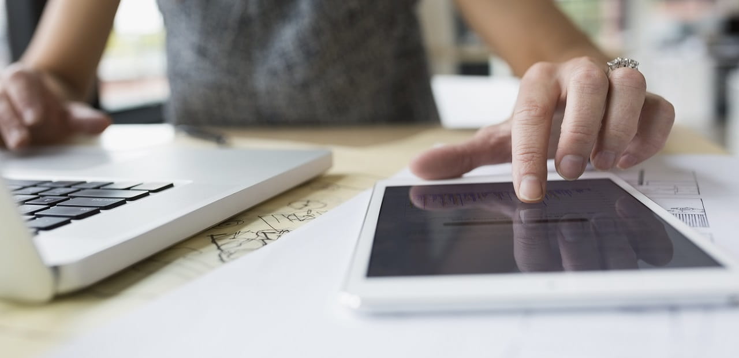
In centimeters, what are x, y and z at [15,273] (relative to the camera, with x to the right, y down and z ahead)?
(-16, 4, 24)

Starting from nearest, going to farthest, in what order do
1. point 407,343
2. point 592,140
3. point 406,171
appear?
point 407,343 → point 592,140 → point 406,171

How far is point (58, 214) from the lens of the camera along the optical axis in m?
0.33

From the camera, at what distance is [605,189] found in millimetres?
388

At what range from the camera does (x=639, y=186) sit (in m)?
0.42

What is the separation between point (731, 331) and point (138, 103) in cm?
191

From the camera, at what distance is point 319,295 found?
259 mm

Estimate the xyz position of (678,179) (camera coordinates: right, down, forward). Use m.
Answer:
(0.25, 0.00, 0.44)

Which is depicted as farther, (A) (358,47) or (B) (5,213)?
(A) (358,47)

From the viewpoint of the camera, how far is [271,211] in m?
0.41

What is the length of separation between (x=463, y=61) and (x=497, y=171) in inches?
97.2

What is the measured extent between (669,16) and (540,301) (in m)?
6.07

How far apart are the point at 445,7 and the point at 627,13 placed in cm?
348

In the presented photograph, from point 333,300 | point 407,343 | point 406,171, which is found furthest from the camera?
point 406,171

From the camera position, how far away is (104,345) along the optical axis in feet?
0.72

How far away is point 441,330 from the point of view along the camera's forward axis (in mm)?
221

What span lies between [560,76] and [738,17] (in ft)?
18.5

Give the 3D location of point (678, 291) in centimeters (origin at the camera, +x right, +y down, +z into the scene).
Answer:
(13, 5, 22)

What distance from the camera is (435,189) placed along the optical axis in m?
0.41

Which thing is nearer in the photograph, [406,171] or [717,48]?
[406,171]

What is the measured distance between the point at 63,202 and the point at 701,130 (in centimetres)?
493

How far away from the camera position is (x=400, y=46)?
90 cm

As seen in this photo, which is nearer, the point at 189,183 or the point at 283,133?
the point at 189,183
